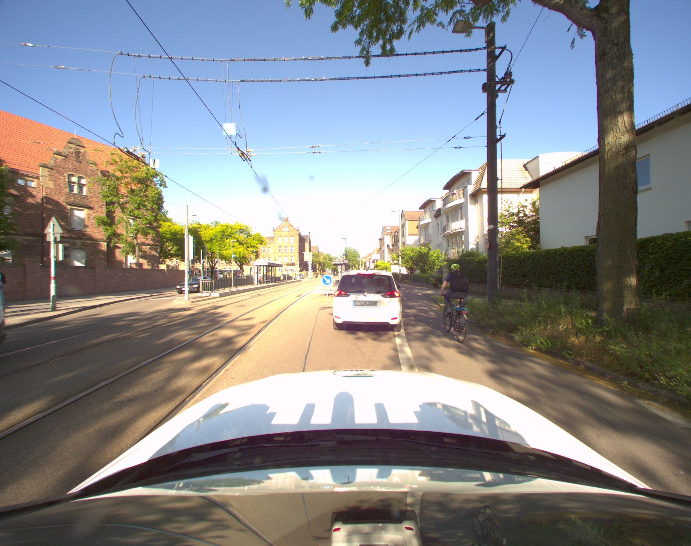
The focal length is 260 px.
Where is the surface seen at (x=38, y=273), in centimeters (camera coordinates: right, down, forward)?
(-1900, 10, 1576)

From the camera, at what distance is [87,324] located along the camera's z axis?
8484 mm

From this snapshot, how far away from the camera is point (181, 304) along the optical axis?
13754 mm

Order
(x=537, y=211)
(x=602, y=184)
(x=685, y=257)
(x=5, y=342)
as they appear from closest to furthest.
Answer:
(x=602, y=184) < (x=5, y=342) < (x=685, y=257) < (x=537, y=211)

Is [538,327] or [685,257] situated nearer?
[538,327]

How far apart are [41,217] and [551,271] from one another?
152ft

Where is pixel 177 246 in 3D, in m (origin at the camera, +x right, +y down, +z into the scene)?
(-36.16, -5.08, 54.06)

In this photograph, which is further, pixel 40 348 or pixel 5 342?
pixel 40 348

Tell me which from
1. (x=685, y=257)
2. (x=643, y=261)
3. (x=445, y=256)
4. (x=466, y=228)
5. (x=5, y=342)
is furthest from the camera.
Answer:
(x=445, y=256)

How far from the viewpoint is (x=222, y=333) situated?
22.3 feet

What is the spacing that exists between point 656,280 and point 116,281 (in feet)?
105

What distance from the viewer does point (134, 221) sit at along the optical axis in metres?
32.1

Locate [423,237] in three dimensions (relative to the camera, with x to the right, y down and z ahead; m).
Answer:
(10.94, -4.92, 38.48)

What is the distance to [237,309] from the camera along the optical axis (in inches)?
452

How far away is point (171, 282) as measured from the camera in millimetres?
31133

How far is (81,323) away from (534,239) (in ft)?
79.3

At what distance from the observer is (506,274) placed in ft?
41.4

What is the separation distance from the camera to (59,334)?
7032 millimetres

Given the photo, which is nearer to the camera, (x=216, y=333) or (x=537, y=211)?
(x=216, y=333)

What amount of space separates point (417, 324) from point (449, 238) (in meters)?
23.8

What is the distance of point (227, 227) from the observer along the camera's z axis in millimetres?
54249

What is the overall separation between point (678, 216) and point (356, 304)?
13323 mm

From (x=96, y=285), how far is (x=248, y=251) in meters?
40.7
